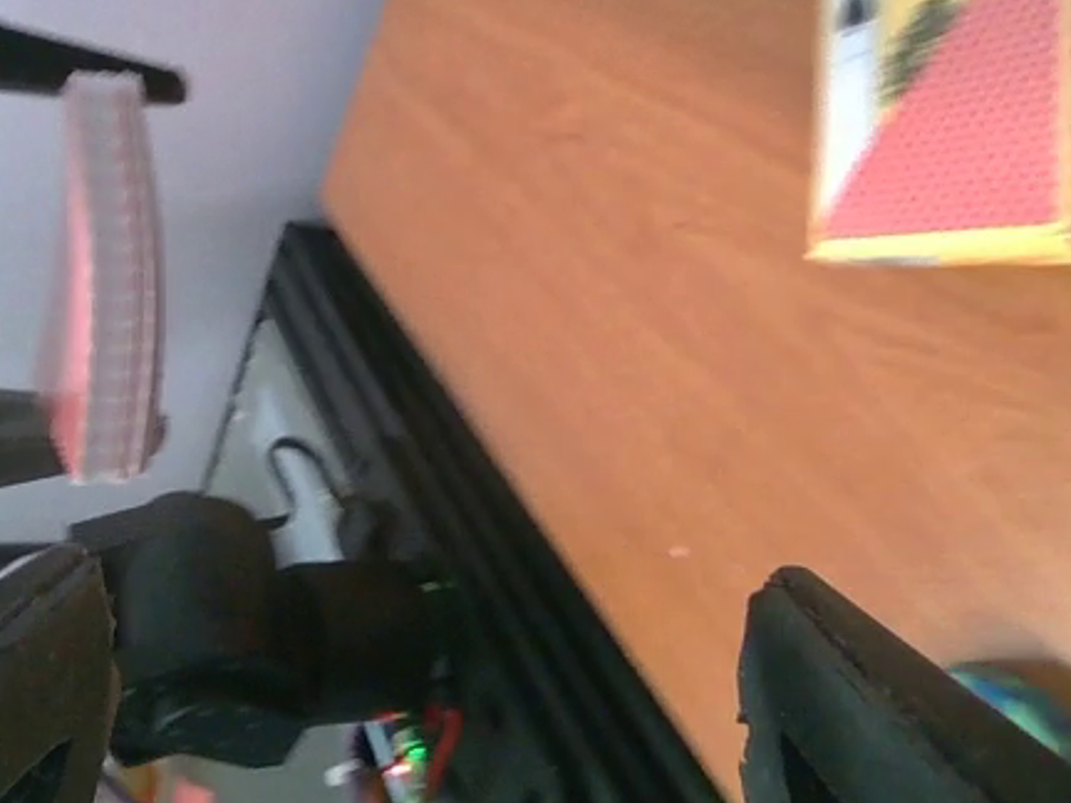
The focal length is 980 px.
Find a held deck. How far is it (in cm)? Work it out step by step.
Position in the image: (110, 271)
Edges: (102, 75), (102, 482)
Size in pixels = 482 - 75 = 407 px
Physical size ≈ 6.1 cm
Depth = focal length * physical size / size in pixels = 980 * 6.1 / 407 = 14.7 cm
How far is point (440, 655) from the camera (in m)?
0.39
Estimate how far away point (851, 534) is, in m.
0.25
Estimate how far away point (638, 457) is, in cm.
31.8
